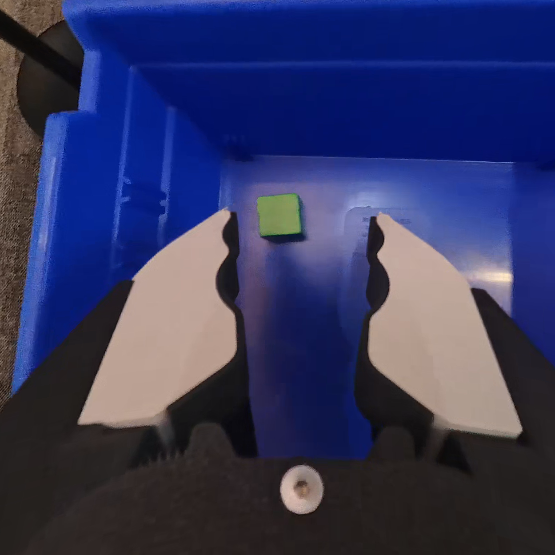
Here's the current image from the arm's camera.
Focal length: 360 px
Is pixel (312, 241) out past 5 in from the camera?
Yes

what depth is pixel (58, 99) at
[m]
Its depth is about 0.979 m.

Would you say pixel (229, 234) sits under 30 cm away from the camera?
Yes

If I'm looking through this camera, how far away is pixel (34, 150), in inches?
Maybe 42.6 in.

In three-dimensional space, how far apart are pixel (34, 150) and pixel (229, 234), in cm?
They're about 124.7 cm apart.

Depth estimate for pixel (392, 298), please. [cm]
The camera is 8.7 cm from pixel (392, 298).

